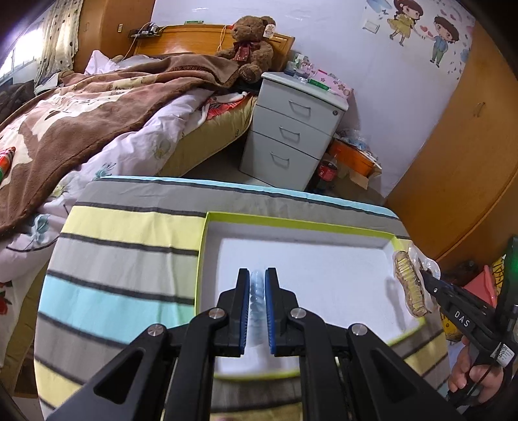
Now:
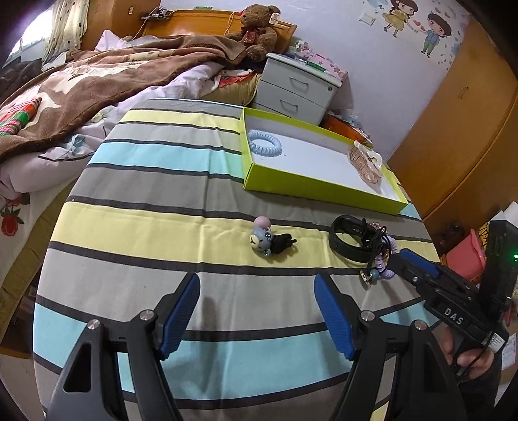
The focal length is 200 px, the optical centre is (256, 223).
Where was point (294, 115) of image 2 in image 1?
[295, 144]
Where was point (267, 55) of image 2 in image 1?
[262, 75]
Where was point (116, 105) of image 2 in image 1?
[78, 169]
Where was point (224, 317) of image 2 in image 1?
out of view
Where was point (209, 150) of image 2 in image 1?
[160, 303]
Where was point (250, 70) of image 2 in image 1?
[244, 93]
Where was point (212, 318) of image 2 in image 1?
out of view
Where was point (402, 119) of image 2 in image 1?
[412, 137]
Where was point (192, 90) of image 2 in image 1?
[169, 134]
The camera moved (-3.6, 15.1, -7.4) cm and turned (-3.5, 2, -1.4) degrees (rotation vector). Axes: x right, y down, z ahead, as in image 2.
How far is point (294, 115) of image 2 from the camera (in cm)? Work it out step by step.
Same point in image 1: (295, 144)
Lens distortion: too large to triangulate
Depth by eye ≈ 93.8 cm
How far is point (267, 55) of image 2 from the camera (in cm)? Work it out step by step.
Same point in image 1: (262, 75)
Lens distortion: too large to triangulate
Depth by eye ≈ 72.7 cm
